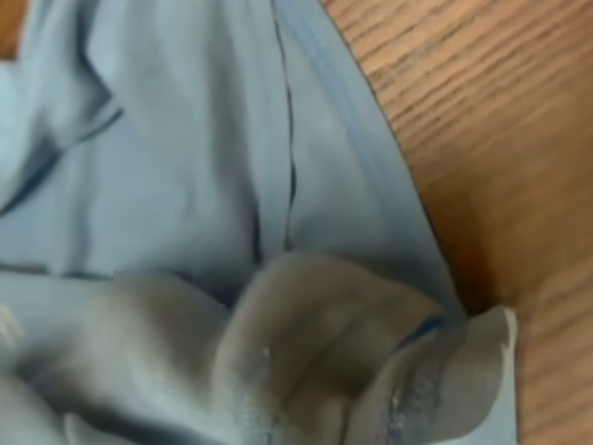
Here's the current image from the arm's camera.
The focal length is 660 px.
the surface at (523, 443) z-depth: 25.6 centimetres
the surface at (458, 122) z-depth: 23.3 centimetres
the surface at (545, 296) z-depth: 23.9 centimetres
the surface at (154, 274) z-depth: 28.4 centimetres
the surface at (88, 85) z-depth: 26.4 centimetres
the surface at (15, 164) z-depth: 28.2 centimetres
